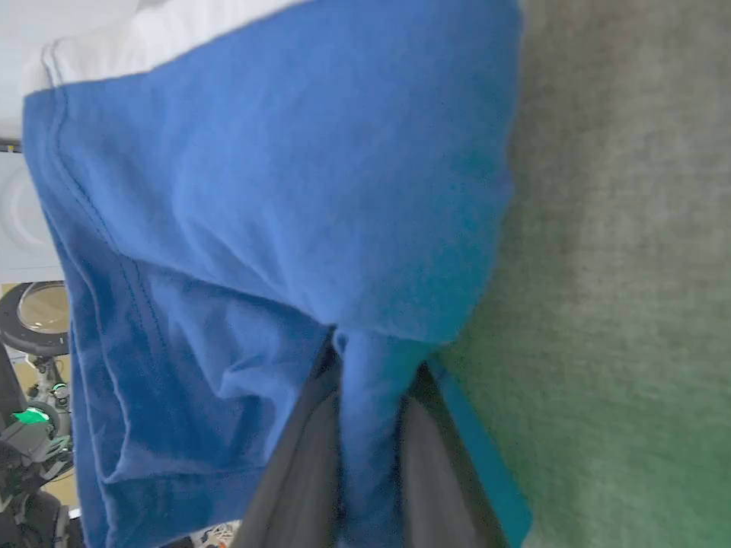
Input: In the actual world, the point at (x=670, y=214) is how far from the point at (x=719, y=316) in m? No need to be exact.
Output: 0.02 m
Input: What's the distance from my viewpoint to the point at (x=719, y=316) in m? No need to be exact.
Output: 0.06 m
Input: The point at (x=670, y=214) and the point at (x=486, y=395): which one is nearer to the camera?
Output: the point at (x=670, y=214)
Input: Given 0.1 m, is the point at (x=662, y=258) nearer the camera than that? Return a boolean.
Output: true
Input: Report the depth value at the point at (x=639, y=122). Use m. No need to be exact.
Output: 0.06 m
Input: Say the depth of the point at (x=582, y=377). Use m. No need to be exact.
Output: 0.08 m
Input: Range to the point at (x=620, y=33) in m? No need to be exact.
Output: 0.06 m
Input: Estimate the distance that separates the point at (x=582, y=377) and the point at (x=620, y=33). Use m. No need to be exact.
Output: 0.07 m
